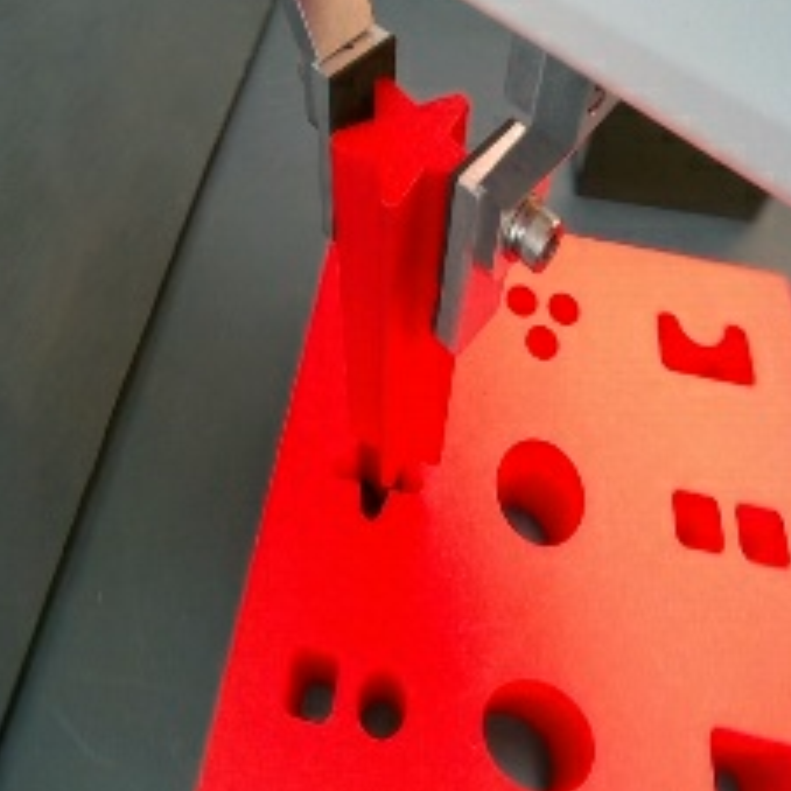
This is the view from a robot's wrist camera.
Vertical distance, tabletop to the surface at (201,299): 0 mm.
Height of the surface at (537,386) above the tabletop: 51 mm.
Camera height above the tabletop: 255 mm.
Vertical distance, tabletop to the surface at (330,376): 50 mm.
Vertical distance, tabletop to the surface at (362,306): 145 mm.
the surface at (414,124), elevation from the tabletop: 175 mm.
